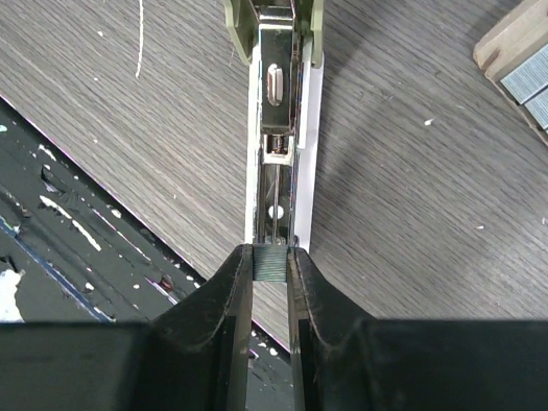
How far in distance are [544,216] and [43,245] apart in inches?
10.30

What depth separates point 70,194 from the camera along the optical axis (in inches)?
9.23

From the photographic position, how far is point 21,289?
0.254 m

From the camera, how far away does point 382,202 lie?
0.183 metres

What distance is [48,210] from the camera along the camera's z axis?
0.241 metres

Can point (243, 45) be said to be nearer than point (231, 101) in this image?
Yes

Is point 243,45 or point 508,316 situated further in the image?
point 508,316

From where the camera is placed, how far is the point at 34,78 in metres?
0.230

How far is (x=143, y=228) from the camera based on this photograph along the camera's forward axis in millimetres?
224

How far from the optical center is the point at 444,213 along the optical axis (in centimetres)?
17.5

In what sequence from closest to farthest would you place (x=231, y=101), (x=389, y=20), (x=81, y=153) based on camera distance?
(x=389, y=20)
(x=231, y=101)
(x=81, y=153)

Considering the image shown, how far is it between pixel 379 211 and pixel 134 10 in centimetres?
15.6

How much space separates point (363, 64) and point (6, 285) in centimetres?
24.9

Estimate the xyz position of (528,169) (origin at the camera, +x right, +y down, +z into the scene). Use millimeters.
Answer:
(102, -14, 163)

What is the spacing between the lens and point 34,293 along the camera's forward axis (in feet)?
0.823

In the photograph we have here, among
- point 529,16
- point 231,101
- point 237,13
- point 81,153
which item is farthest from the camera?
point 81,153

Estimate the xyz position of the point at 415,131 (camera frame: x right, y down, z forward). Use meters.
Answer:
(0.060, -0.031, 0.174)

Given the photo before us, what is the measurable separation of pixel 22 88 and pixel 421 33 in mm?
215

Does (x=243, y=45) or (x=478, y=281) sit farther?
(x=478, y=281)

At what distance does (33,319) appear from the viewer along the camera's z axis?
9.99 inches

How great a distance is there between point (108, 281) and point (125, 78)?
113 mm

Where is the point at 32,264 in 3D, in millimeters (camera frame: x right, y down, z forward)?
(-147, 36, 249)

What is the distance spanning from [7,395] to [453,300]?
18.1cm
